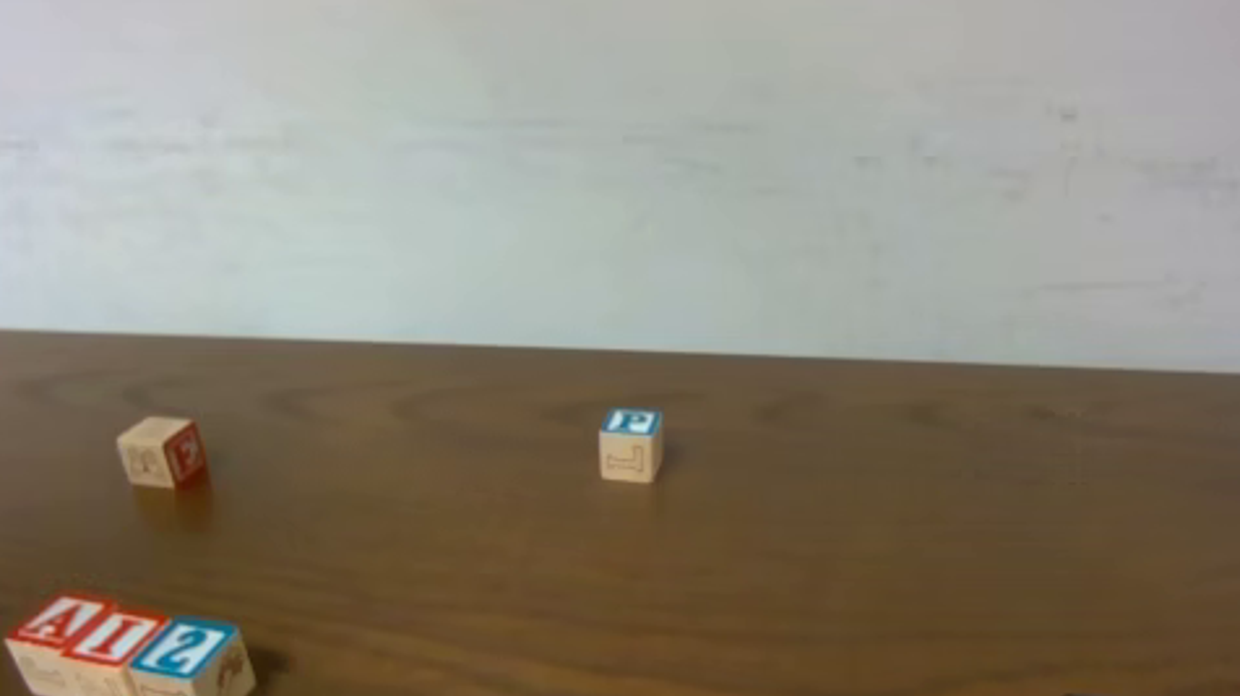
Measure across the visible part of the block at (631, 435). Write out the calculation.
True size ~ 3.9 cm
Edges: (631, 410), (631, 480)
Apparent size = 480 - 410 = 70 px
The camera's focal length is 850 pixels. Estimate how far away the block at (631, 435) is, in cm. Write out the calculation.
Depth = focal length * true size / apparent size = 850 * 3.9 / 70 = 47.4 cm
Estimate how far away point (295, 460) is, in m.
0.505
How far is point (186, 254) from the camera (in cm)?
69.8
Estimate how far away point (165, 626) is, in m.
0.329
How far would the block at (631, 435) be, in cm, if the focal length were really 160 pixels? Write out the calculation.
Depth = focal length * true size / apparent size = 160 * 3.9 / 70 = 8.9 cm
